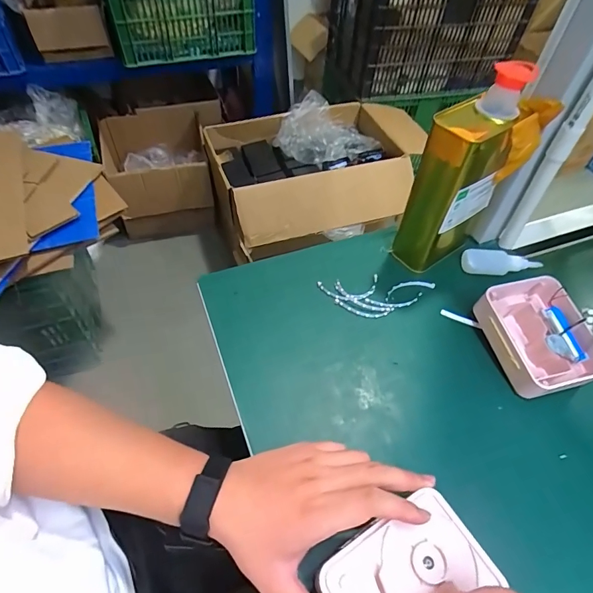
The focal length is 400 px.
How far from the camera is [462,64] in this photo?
1489 millimetres

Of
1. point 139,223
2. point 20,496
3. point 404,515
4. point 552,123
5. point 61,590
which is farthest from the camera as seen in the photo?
point 139,223

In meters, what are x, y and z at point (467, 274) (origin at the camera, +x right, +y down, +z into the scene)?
(0.236, -0.031, 0.546)

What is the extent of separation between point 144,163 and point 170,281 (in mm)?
611

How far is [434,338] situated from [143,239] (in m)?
1.327

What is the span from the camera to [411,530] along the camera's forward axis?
0.327m

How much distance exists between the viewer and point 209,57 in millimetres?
1304

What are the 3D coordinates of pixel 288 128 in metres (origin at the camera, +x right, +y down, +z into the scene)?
(-0.028, -0.573, 1.355)

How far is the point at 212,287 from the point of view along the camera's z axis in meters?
0.533

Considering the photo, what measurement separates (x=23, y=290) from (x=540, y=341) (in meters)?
1.035

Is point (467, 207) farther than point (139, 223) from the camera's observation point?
No

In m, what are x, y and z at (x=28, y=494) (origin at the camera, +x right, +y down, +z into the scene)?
(-0.252, 0.187, 0.375)

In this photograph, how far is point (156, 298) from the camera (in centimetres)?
196.2

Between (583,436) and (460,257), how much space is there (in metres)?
0.260

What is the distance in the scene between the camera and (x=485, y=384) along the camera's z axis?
45.6 cm

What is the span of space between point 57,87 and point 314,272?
132.3 cm

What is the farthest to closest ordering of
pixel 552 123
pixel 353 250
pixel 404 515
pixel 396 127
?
1. pixel 396 127
2. pixel 353 250
3. pixel 552 123
4. pixel 404 515

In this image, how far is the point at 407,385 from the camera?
456 millimetres

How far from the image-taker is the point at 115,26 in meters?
1.129

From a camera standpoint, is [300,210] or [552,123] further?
[300,210]

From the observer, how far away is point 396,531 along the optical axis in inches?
12.88

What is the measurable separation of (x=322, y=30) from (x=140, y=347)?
4.912 ft
